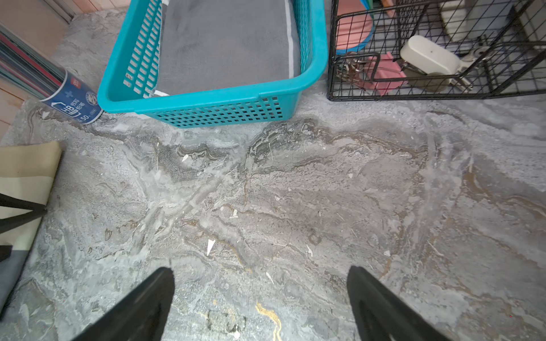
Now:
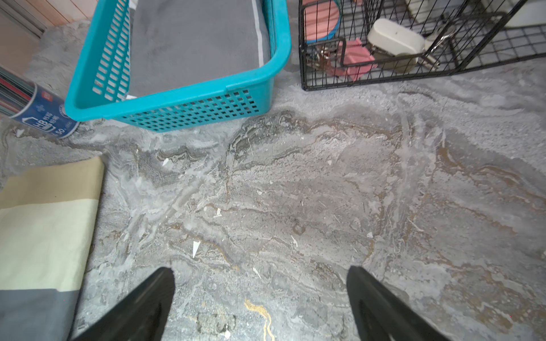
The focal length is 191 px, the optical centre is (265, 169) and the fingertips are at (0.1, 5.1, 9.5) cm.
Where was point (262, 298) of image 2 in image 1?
[274, 303]
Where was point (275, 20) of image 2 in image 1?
[312, 32]
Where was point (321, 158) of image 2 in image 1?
[342, 170]
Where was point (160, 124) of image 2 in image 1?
[184, 120]
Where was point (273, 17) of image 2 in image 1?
[309, 27]
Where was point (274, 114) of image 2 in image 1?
[297, 121]
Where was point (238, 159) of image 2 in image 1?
[258, 163]
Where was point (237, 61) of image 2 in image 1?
[266, 66]
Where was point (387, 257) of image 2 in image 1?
[404, 278]
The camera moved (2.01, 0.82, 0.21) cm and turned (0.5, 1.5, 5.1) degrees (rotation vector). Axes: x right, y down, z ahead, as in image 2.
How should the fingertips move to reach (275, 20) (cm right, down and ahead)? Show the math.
Match in image 1: (312, 32)
Lens distortion: small
Corrected for the turn = (312, 32) rotated by (-0.5, -1.5, -5.1) degrees = (294, 32)
Parallax in x = 294 - 275 = 19 px
Pixels from centre = 294 - 265 = 29 px
Depth = (focal length · move right - pixels from centre · move ahead) / parallax = (191 · 2.01 - 29 · 0.21) / 19 = (383.91 - 6.09) / 19 = 377.82 / 19 = 19.9 cm
Right of the camera ≈ 1.1 cm
Down from the camera ≈ -14.5 cm
Offset = (right, down, depth) - fingertips = (1.1, -14.5, 19.9) - (0.1, 5.1, 9.5) = (1.0, -19.6, 10.4) cm
Between the fingers? no
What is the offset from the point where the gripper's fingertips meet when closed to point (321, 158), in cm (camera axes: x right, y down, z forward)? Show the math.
Match in image 1: (342, 170)
Lens distortion: small
Corrected for the turn = (342, 170) rotated by (-0.5, -1.5, -5.1) degrees = (336, 165)
Parallax in x = 336 - 321 = 15 px
Pixels from centre = 336 - 265 = 71 px
Depth = (focal length · move right - pixels from centre · move ahead) / parallax = (191 · 2.01 - 71 · 0.21) / 15 = (383.91 - 14.91) / 15 = 369 / 15 = 24.6 cm
Right of the camera = (x - centre x) · depth / focal length = (321 - 265) · 24.6 / 191 = 7.2 cm
Down from the camera = (y - centre y) · depth / focal length = (158 - 169) · 24.6 / 191 = -1.4 cm
Offset = (right, down, depth) - fingertips = (7.2, -1.4, 24.6) - (0.1, 5.1, 9.5) = (7.1, -6.5, 15.1) cm
Between the fingers? no
